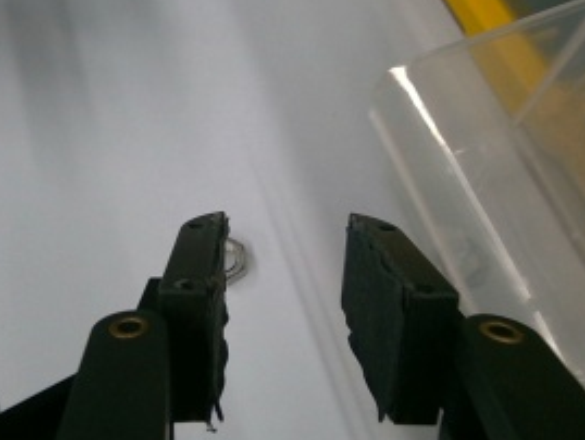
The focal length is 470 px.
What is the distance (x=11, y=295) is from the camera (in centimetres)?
23.3

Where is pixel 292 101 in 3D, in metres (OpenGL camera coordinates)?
(-0.001, 0.068, -0.272)

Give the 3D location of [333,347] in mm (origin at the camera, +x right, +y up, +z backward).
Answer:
(19, -60, -226)

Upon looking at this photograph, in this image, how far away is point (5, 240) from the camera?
244 millimetres

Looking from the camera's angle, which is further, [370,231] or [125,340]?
[370,231]

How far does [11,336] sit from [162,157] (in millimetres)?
122

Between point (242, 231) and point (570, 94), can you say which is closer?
point (570, 94)

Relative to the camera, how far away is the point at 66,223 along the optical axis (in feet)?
0.811

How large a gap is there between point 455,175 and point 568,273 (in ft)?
0.437

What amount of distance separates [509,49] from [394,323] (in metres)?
0.131

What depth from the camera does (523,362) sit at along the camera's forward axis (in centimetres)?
6.4

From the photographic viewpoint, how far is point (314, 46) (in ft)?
0.935

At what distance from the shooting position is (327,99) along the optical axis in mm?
272

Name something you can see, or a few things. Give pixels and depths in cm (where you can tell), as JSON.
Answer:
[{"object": "clear drawer", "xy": [538, 173]}, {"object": "nut", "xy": [240, 258], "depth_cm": 23.7}]

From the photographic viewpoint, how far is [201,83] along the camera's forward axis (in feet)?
0.909

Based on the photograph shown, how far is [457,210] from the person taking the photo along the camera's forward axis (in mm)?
144

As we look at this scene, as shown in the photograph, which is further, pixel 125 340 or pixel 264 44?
pixel 264 44

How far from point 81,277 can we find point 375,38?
21.6cm
